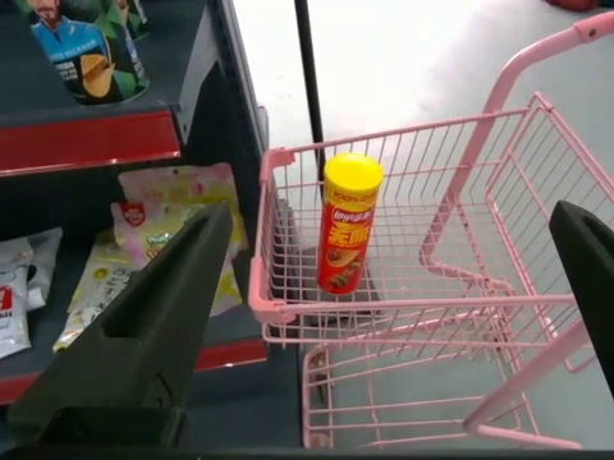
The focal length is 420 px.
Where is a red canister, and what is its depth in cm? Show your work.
Position in the image: (348, 224)
Edges: (323, 222), (373, 225)
Apparent span = √((373 − 323)² + (225 − 222)²) = 50 px
True span ≈ 6.3 cm
Distance from the camera = focal length × true span ÷ apparent span = 420 × 6.3 ÷ 50 = 52.9 cm
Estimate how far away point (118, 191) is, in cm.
78.3
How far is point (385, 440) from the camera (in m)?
0.996
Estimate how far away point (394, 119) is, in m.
1.995
